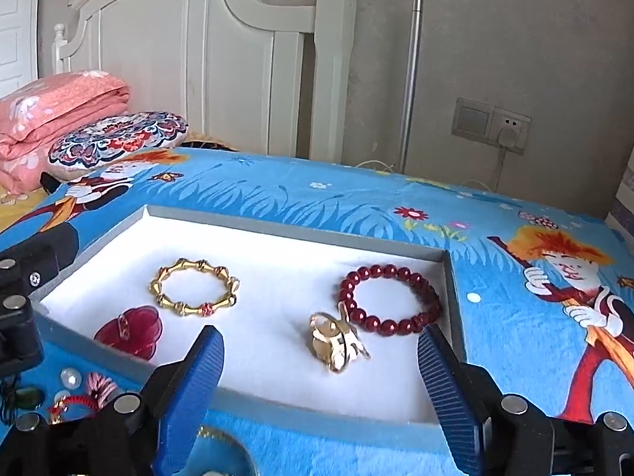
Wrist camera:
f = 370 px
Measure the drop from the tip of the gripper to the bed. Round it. 3 inches
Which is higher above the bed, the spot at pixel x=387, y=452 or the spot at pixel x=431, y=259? the spot at pixel x=431, y=259
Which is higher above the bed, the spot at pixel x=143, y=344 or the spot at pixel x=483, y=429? the spot at pixel x=483, y=429
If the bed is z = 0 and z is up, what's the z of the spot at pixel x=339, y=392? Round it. 0 inches
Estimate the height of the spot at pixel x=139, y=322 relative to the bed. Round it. 1 inch
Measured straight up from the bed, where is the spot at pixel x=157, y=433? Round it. 4 inches
